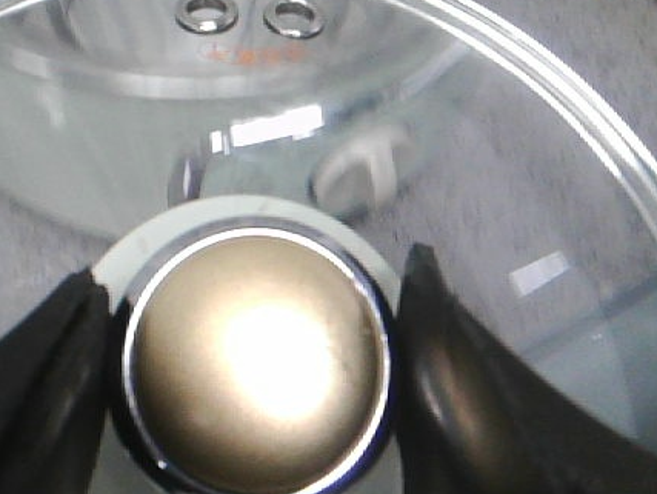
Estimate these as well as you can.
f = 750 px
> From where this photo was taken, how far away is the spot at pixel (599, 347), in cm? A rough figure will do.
34 centimeters
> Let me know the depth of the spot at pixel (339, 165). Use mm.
242 millimeters
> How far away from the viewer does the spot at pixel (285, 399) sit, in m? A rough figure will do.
0.11 meters
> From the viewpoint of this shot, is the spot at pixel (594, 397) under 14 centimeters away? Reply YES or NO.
NO
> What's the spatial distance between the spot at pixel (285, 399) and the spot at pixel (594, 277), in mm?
271 millimeters
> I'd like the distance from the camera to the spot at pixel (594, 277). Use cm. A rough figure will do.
35 centimeters
